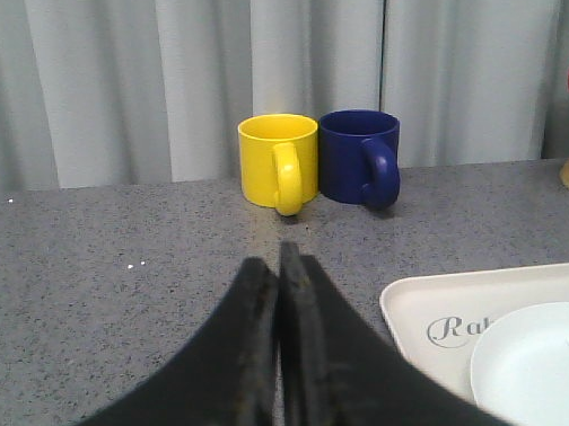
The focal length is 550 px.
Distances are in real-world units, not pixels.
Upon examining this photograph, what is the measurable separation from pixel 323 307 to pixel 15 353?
392 millimetres

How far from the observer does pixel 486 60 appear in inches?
25.00

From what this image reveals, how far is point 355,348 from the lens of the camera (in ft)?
0.266

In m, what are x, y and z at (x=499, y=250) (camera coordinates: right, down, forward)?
(0.196, 0.034, 0.514)

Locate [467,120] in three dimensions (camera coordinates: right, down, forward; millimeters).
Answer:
(224, -114, 674)

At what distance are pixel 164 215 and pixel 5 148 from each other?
0.237 m

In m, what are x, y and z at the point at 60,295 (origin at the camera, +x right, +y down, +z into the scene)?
(-0.190, 0.070, 0.477)

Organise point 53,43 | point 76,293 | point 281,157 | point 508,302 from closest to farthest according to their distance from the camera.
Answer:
point 508,302 → point 76,293 → point 281,157 → point 53,43

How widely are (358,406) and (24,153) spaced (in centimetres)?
70.5

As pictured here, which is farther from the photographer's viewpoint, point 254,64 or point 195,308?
point 254,64

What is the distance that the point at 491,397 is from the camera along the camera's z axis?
1.185ft

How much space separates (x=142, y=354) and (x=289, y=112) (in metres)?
0.340

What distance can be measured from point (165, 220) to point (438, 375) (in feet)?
1.059

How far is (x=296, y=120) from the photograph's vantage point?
0.628 metres

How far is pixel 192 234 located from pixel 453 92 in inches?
13.96

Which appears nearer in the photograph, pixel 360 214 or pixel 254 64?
pixel 360 214

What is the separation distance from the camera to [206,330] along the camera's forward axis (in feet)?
0.289

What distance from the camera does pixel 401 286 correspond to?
456mm

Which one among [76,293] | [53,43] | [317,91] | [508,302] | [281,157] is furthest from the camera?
[317,91]

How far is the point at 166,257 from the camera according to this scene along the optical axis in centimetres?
52.3

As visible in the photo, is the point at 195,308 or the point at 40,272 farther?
the point at 40,272

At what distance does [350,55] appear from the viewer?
619 millimetres

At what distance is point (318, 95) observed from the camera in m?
0.657
